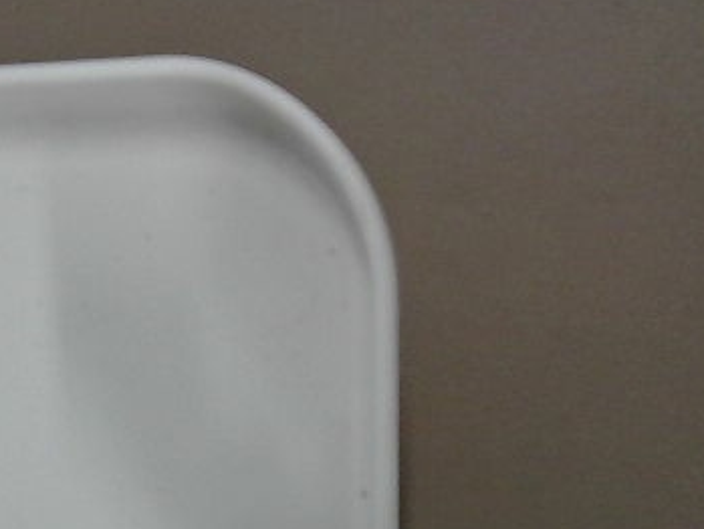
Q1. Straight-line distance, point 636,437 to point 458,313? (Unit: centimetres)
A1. 5.5

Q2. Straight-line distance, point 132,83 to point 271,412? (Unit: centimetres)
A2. 8.0

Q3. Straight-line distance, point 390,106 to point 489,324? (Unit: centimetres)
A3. 6.3

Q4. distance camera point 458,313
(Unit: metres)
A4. 0.249

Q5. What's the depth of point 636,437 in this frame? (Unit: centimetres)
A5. 24.1

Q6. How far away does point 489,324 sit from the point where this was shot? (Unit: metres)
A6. 0.247

